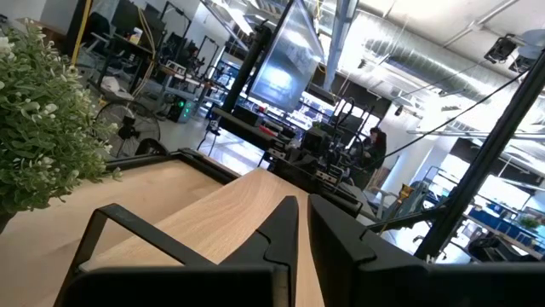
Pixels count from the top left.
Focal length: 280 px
<question>Who is nearer to the camera, point (477,82) or point (381,73)?</question>
<answer>Point (477,82)</answer>
<question>Who is nearer to the camera, point (65,150) or point (145,217)?</question>
<answer>Point (65,150)</answer>
<question>Who is nearer to the camera, point (208,81) or point (506,19)?</question>
<answer>Point (506,19)</answer>
<question>the depth at point (513,28)? No need to be exact.</question>
<answer>Approx. 2.9 m</answer>
<question>In three-dimensional space, how far apart are point (208,81) and point (65,150)? No need to be exact.</question>
<answer>Approx. 4.3 m</answer>
<question>Next, the distance between point (381,73) and point (513,28). No need to be exact.</question>
<answer>Approx. 1.7 m</answer>
